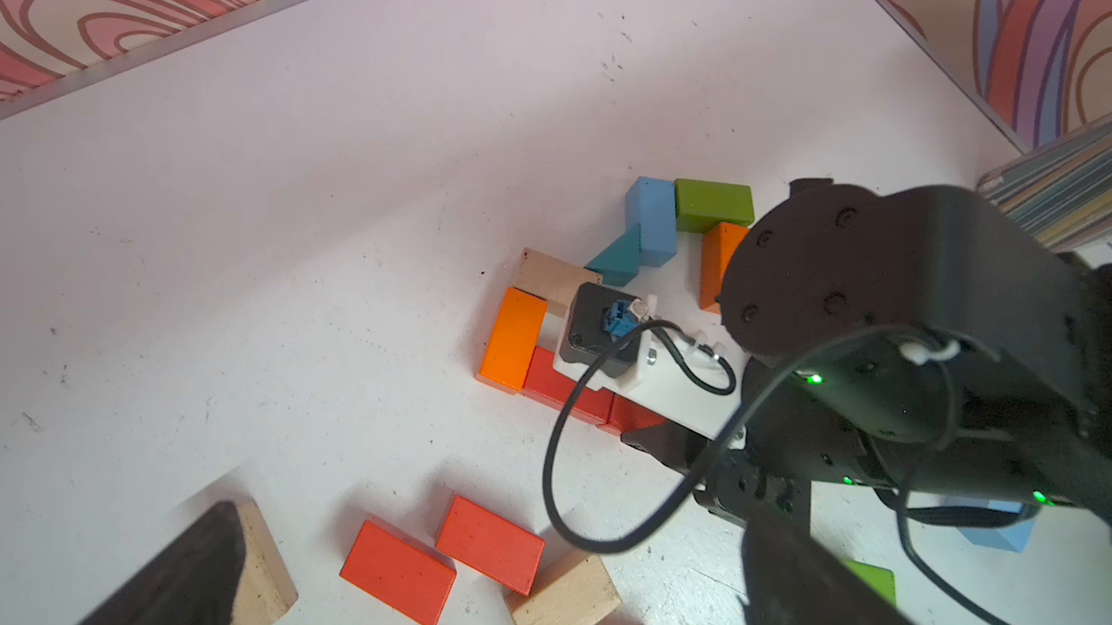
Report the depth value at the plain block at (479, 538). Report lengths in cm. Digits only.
29.0

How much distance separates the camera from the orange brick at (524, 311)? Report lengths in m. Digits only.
0.336

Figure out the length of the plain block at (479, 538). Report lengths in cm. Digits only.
5.9

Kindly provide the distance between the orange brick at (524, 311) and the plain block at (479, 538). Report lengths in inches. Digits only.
5.1

